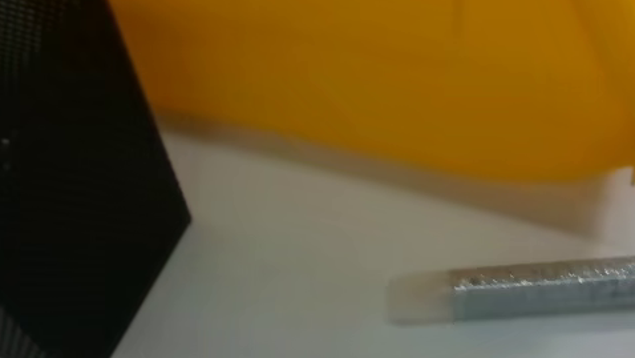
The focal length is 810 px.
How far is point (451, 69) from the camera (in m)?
0.230
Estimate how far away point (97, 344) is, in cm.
25.2
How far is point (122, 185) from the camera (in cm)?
23.4
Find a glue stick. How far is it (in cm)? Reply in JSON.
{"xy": [554, 289], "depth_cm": 24.2}
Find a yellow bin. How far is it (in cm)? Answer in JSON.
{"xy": [381, 36], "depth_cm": 22.8}
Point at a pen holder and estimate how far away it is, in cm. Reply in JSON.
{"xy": [24, 237], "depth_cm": 20.2}
